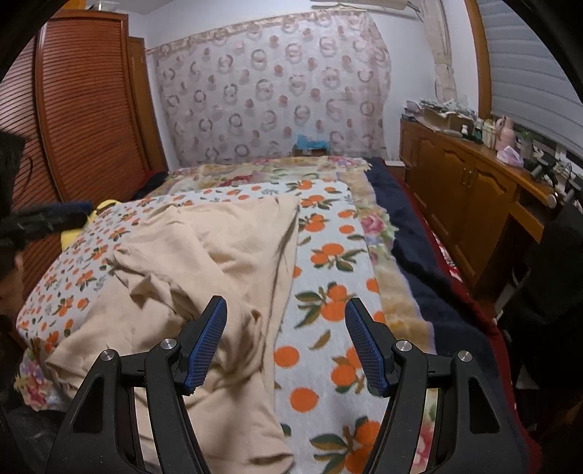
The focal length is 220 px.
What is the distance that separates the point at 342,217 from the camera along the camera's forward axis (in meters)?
0.32

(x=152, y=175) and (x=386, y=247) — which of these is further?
(x=152, y=175)

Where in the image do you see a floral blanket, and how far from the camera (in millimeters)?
(255, 175), 1316 millimeters

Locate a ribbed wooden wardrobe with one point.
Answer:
[73, 127]

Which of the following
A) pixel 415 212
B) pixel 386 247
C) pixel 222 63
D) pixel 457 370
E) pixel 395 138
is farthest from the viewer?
pixel 395 138

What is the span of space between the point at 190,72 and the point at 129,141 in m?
1.19

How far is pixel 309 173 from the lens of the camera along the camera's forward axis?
4.066 feet

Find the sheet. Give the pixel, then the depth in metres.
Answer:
(328, 277), 0.234 metres

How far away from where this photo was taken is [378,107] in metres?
1.69

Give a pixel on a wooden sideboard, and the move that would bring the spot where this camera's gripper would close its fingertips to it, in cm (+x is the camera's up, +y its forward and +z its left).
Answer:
(473,182), offset (36.1, 75.1, -103.3)

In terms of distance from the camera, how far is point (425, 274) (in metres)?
0.53

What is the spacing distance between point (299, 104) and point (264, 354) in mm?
2145

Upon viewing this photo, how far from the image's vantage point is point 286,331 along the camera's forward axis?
18.9cm

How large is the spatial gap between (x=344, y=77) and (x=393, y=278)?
190.4cm

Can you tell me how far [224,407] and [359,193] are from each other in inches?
39.23

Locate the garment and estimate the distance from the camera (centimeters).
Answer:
(204, 262), 21.7 centimeters

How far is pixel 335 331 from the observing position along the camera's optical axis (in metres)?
0.18

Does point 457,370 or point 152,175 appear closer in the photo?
point 457,370

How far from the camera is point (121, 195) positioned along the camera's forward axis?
105.4 centimetres

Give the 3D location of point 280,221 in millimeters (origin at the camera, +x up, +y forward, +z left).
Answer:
(28, 314, 8)

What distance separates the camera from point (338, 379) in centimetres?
14.6

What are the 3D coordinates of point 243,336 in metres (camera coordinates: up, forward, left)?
(-0.070, 0.153, 0.031)
